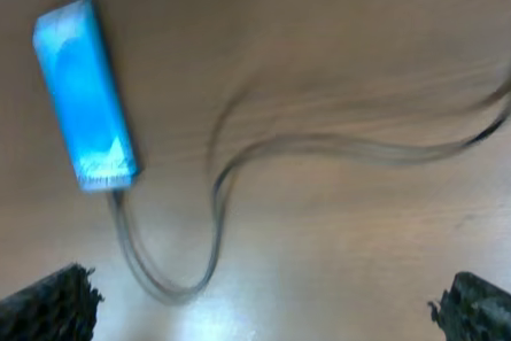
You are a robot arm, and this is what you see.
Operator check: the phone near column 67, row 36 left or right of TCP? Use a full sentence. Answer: The side of the gripper that the phone near column 67, row 36 is on is the left.
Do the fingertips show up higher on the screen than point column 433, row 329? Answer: Yes.
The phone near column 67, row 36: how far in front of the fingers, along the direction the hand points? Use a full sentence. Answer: The forward distance from the fingertips along the gripper's axis to the phone near column 67, row 36 is 10.5 inches.
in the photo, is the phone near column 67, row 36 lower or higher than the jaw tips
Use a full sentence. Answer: In the photo, the phone near column 67, row 36 appears higher than the jaw tips.
